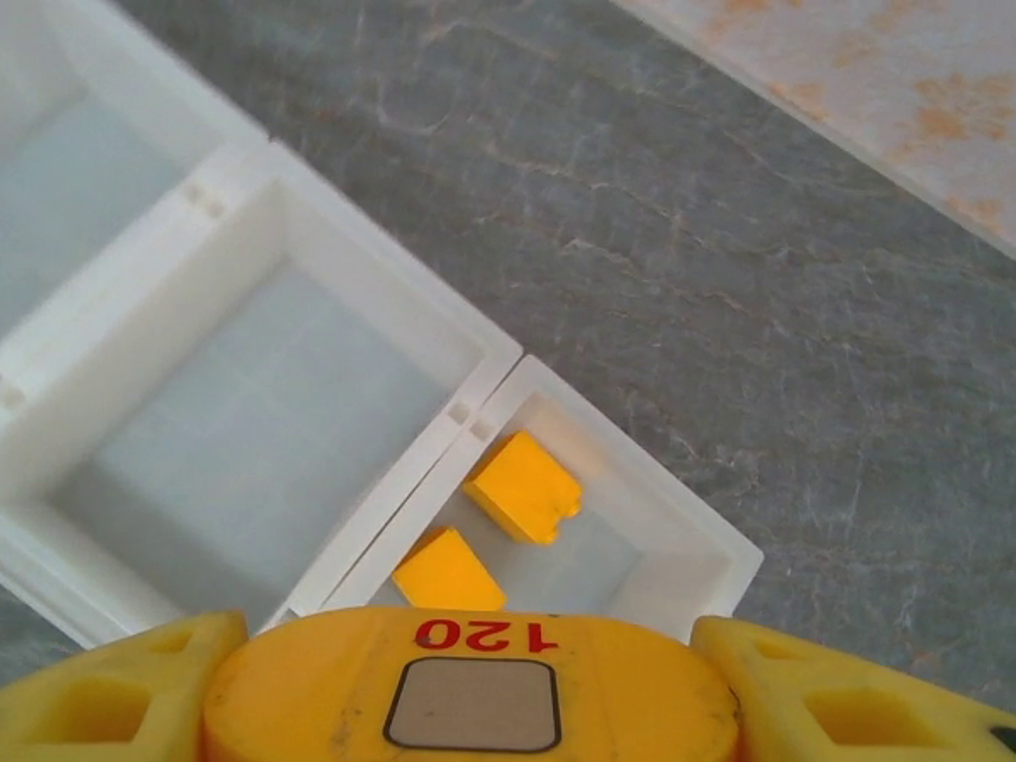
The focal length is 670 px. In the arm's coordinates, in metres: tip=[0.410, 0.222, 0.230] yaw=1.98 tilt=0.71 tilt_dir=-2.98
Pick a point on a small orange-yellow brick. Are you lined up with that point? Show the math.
Small orange-yellow brick: at (441, 576)
Spot straight below the gripper: (482, 651)
Gap right in the picture ≈ 0.021 m (as if seen from straight overhead; perspective puts the point's pixel left of the landing spot)
Gap up in the picture ≈ 0.005 m
Picture right, in the arm's axes = (cos(yaw), sin(yaw)) = (cos(1.98), sin(1.98)) = (-0.398, 0.917)
Picture up, in the arm's axes = (-sin(yaw), cos(yaw)) = (-0.917, -0.398)
Move = gap right * picture right + gap up * picture up = 0.021 * (-0.398, 0.917) + 0.005 * (-0.917, -0.398) = (-0.013, 0.017) m
Target = tip + move = (0.410, 0.222) + (-0.013, 0.017) = (0.397, 0.239) m
Distance to move = sqrt((-0.013)^2 + 0.017^2) = 0.021 m
Lined up (within 0.02 m)? 0.021 >= 0.02, so no
